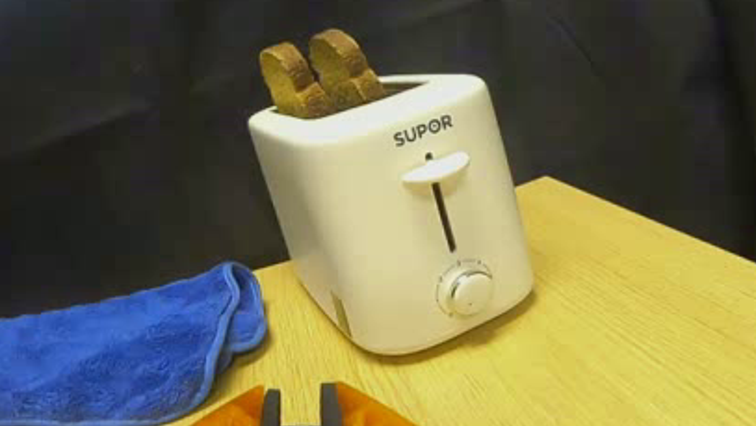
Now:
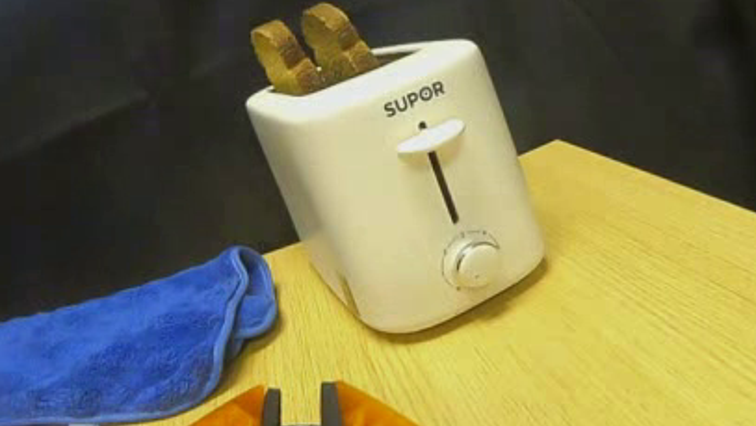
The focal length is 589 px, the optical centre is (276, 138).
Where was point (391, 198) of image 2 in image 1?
[391, 224]
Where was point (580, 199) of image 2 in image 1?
[568, 235]
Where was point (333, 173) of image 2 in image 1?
[335, 197]
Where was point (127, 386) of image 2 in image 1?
[115, 393]
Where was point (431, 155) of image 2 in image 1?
[435, 185]
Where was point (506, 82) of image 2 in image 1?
[506, 118]
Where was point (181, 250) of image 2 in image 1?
[171, 261]
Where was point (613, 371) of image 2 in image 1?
[596, 398]
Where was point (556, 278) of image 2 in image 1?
[543, 309]
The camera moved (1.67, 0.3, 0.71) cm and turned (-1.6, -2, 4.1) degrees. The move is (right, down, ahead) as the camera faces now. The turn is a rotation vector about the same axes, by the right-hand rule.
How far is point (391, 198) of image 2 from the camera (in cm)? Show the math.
Same point in image 1: (391, 224)
Lens distortion: too large to triangulate
Depth by eye ≈ 29.9 cm
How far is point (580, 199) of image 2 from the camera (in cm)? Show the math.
Same point in image 1: (568, 235)
Lens distortion: too large to triangulate
Depth by eye ≈ 40.6 cm
